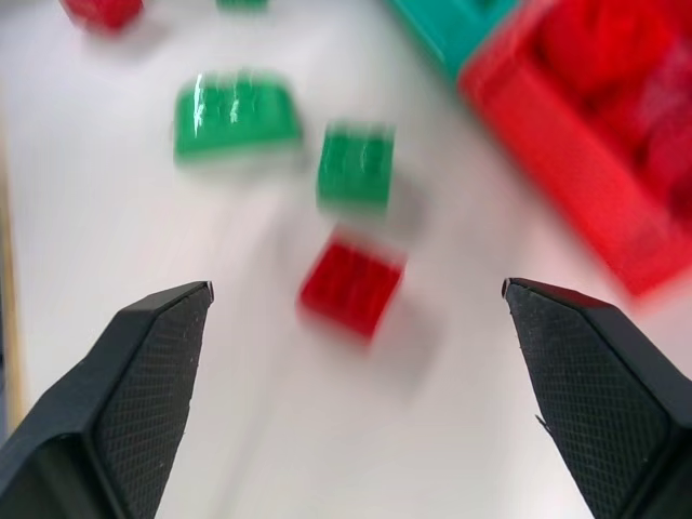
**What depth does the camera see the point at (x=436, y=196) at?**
20.9 cm

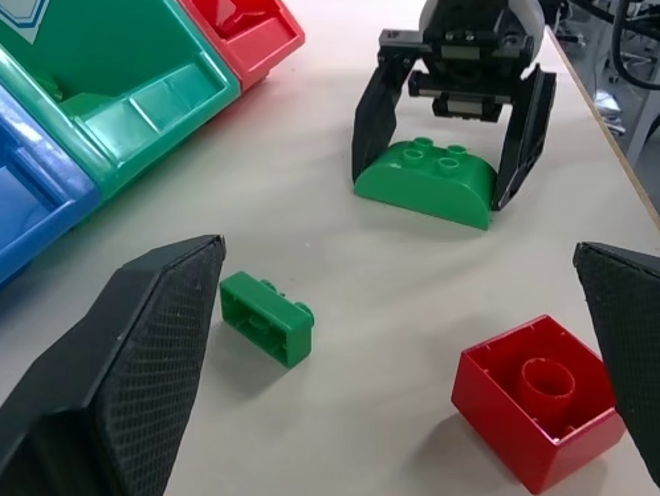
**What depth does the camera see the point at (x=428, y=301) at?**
18.3 cm

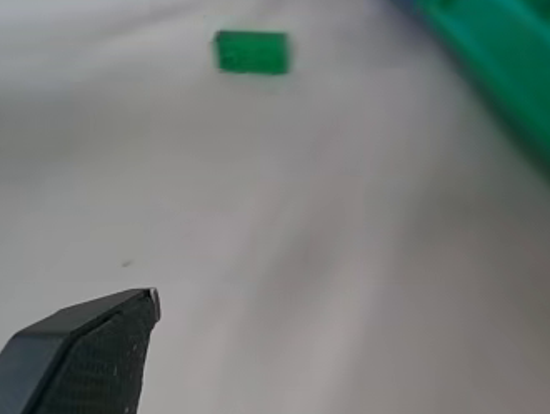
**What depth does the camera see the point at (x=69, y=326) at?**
8.1 cm

